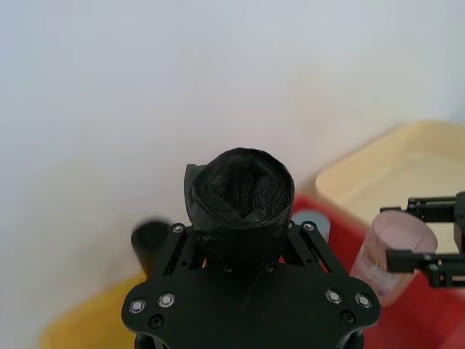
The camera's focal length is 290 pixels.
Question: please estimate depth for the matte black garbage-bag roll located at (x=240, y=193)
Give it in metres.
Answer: 0.135 metres.

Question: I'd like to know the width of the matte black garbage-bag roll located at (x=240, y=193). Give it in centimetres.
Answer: 4.8 centimetres.

